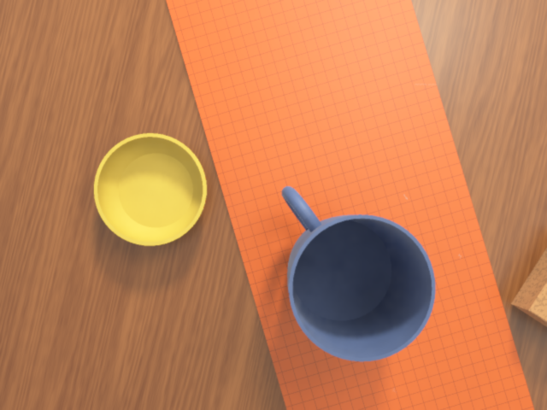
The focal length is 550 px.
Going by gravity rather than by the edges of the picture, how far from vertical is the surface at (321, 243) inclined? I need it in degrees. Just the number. 90
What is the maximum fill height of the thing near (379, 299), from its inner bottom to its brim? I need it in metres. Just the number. 0.113
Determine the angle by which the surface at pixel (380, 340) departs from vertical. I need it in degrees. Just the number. 0
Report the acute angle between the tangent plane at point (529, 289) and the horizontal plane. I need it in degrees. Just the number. 90
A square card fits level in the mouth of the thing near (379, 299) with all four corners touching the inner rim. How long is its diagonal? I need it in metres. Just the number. 0.093
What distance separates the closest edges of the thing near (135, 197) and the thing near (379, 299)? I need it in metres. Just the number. 0.066
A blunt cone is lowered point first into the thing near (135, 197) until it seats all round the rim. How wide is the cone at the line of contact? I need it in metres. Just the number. 0.088
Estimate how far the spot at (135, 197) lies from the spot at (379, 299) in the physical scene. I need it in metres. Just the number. 0.231
